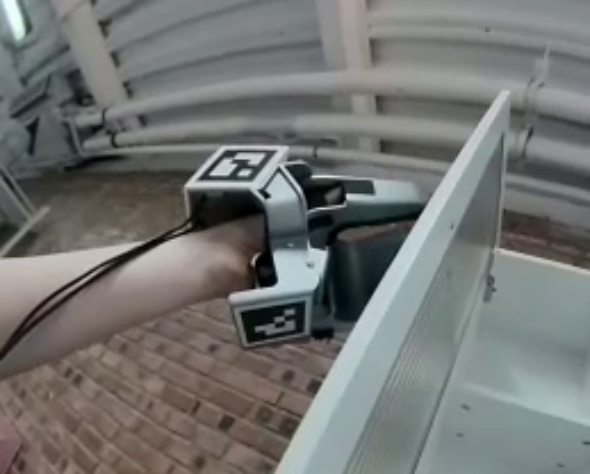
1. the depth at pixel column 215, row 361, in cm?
112.9 cm
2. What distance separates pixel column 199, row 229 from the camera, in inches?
12.1 in
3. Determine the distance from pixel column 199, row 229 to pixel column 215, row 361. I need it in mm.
937 mm
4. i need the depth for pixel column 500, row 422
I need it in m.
0.434 m
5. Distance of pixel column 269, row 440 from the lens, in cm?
84.2 cm
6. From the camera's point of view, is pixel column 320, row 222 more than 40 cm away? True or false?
false
